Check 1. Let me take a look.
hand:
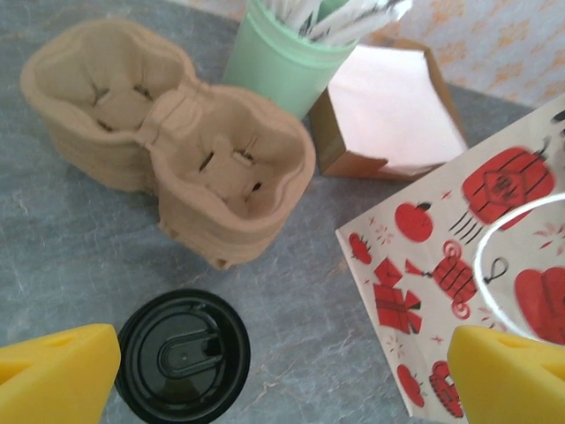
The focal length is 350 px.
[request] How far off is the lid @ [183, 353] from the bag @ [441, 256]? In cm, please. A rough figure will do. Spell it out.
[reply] twenty-two centimetres
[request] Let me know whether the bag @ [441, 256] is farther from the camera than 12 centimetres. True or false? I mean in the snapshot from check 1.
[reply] true
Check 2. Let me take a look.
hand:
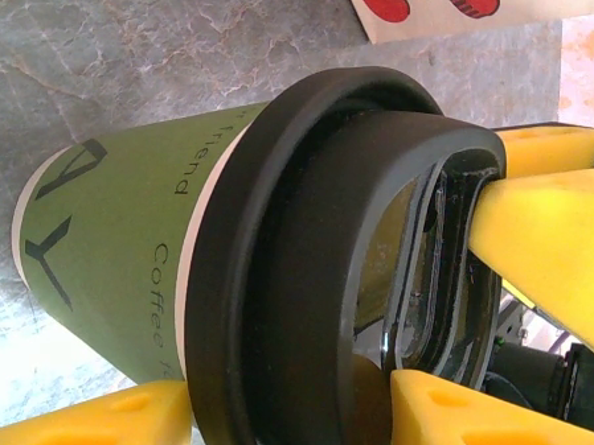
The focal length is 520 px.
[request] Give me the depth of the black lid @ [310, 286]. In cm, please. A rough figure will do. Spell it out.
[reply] eight centimetres
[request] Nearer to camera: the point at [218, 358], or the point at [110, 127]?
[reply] the point at [218, 358]
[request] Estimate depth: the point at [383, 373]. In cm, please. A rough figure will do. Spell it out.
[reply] nine centimetres
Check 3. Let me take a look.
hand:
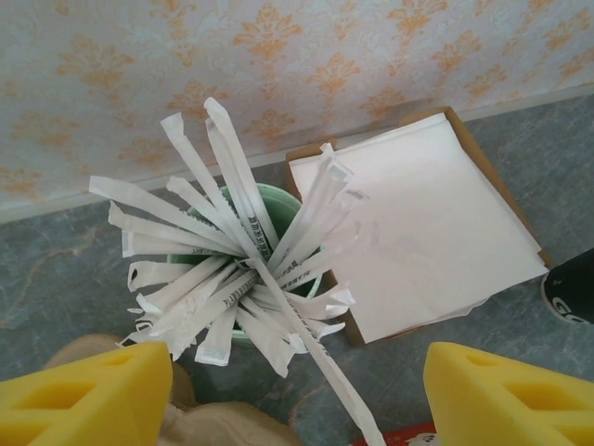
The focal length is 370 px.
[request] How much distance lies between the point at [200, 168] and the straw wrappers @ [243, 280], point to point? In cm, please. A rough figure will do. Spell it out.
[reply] nine centimetres
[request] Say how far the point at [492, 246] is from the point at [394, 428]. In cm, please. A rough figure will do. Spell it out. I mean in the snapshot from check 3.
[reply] twenty centimetres
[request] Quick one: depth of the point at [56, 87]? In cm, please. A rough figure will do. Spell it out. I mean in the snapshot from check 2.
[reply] sixteen centimetres
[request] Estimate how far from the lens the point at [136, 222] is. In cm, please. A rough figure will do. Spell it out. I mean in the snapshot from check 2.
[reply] ten centimetres
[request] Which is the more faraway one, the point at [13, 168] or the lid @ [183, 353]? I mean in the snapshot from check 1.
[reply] the point at [13, 168]
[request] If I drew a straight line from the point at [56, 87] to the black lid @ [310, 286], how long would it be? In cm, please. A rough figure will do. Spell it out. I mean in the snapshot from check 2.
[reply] twelve centimetres
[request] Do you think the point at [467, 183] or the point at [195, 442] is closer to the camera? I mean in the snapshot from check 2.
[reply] the point at [467, 183]
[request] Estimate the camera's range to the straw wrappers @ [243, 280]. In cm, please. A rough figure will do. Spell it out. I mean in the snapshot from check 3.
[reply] twenty-seven centimetres
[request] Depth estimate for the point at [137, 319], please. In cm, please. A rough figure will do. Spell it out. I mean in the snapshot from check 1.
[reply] twenty-four centimetres
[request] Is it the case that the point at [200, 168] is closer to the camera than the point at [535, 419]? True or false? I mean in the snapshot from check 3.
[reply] false
